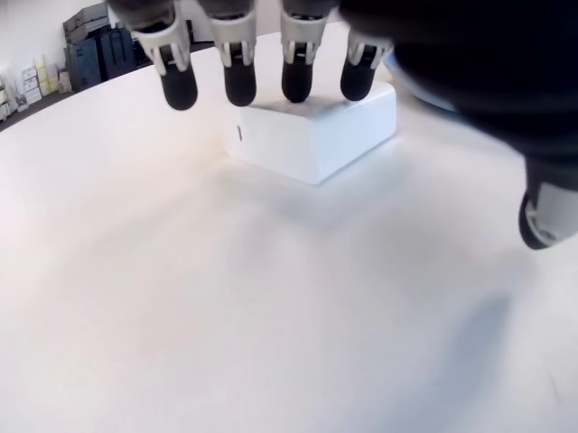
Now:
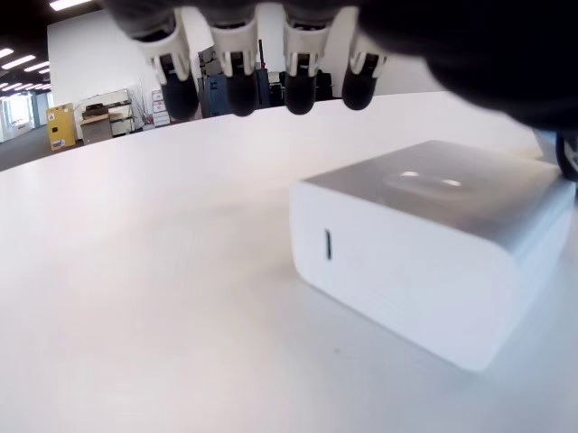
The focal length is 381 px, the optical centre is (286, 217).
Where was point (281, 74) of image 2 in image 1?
hidden
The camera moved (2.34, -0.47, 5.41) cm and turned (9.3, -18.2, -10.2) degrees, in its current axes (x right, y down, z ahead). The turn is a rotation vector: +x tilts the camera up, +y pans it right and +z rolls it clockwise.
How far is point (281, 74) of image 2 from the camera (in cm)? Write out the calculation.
Match in image 1: hidden, so can't triangulate
Depth by eye ~ 627.6 cm
